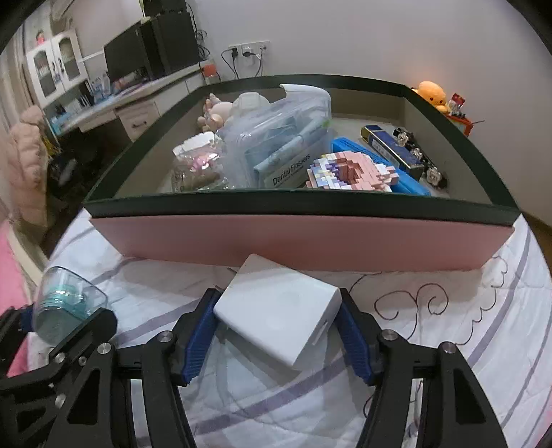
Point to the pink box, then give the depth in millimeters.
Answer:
(301, 243), 107 millimeters

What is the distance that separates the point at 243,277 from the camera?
0.107 m

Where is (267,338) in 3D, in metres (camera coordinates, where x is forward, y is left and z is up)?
(0.084, 0.004, -0.048)

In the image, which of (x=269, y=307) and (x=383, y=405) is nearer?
(x=383, y=405)

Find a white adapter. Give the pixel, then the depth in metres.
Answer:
(279, 311), 0.092 metres

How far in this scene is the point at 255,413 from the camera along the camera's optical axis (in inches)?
3.01

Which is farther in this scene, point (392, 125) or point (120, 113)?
point (120, 113)

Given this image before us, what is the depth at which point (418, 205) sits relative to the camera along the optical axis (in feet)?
0.266

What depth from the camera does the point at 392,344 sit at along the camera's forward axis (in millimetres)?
64

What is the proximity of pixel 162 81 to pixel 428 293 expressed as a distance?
44.61 inches

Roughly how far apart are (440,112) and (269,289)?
8.61 inches

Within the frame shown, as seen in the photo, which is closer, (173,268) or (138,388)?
(138,388)

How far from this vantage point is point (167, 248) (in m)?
0.126

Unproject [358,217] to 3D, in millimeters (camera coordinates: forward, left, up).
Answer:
(91, -35, 3)

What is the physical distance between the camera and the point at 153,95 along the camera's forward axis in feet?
2.460

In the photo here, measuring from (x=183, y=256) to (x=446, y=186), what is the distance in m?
0.220

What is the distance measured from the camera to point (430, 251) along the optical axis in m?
0.100

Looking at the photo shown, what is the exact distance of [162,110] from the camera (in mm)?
830

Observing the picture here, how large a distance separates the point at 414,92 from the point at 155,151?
293mm
